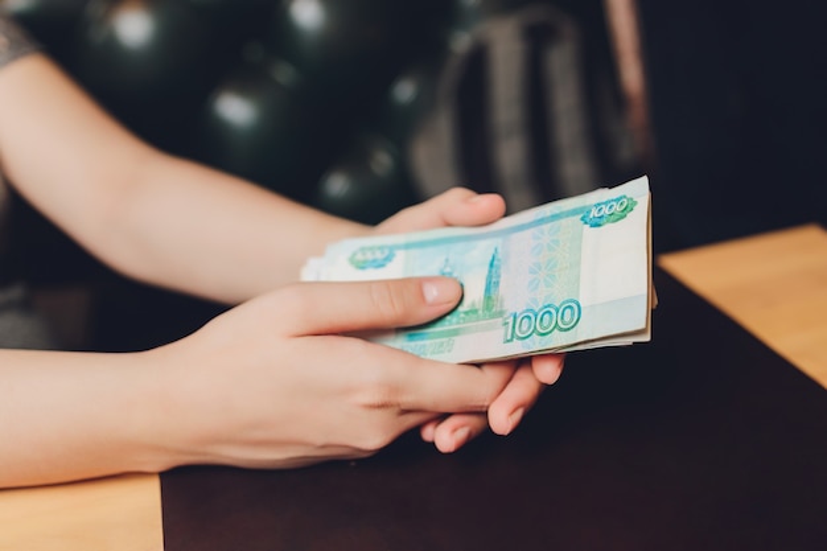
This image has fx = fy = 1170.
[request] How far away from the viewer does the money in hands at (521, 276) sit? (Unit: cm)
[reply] 50 centimeters
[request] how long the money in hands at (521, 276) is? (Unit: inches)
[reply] 6 inches
